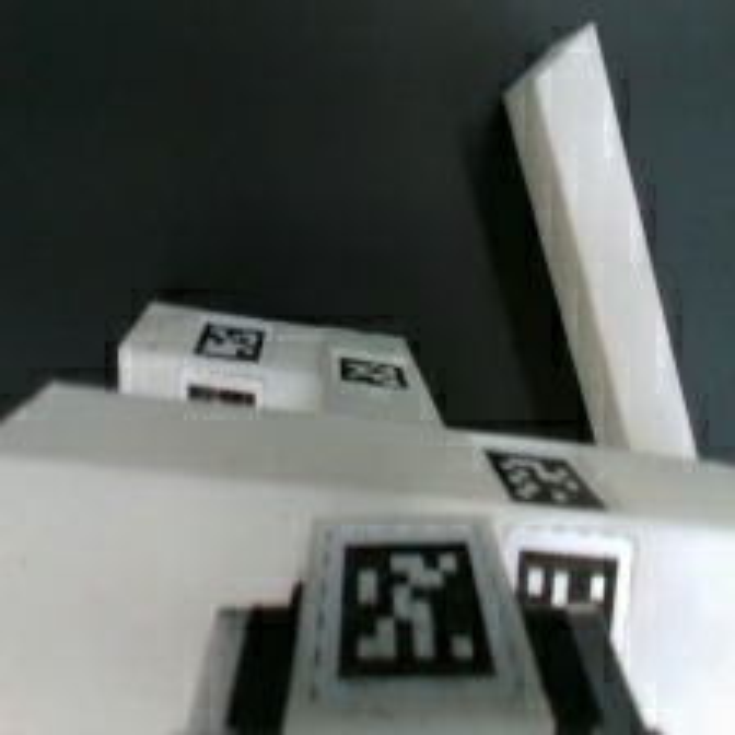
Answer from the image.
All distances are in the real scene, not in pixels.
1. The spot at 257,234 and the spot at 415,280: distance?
The real-world distance between the spot at 257,234 and the spot at 415,280 is approximately 5.8 cm.
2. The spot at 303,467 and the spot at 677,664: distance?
The real-world distance between the spot at 303,467 and the spot at 677,664 is approximately 7.1 cm.
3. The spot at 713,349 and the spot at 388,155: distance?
The real-world distance between the spot at 713,349 and the spot at 388,155 is approximately 13.5 cm.
